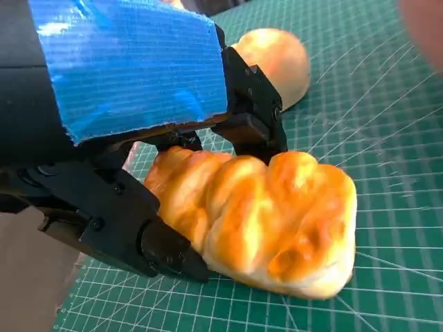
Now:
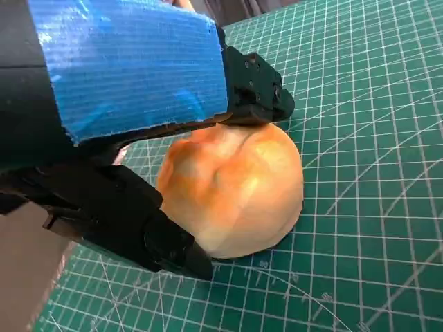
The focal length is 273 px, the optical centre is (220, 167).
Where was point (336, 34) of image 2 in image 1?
out of view
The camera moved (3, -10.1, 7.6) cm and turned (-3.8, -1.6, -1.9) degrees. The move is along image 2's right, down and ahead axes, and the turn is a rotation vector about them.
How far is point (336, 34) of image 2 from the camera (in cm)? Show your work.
In image 1: out of view, so can't triangulate
Estimated depth ≈ 20.8 cm
